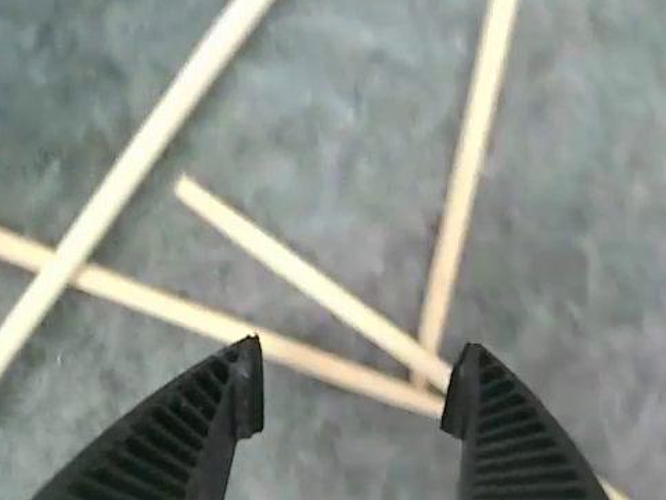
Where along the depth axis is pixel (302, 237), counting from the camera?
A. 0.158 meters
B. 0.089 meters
A
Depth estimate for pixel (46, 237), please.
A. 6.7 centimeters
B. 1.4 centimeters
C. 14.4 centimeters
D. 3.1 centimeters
C
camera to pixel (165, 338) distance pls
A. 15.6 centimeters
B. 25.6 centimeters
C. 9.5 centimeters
A
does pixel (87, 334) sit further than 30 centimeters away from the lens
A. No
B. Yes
A
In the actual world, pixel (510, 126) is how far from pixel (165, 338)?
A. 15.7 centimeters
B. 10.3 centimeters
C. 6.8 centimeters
B
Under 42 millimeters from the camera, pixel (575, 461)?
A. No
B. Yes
A
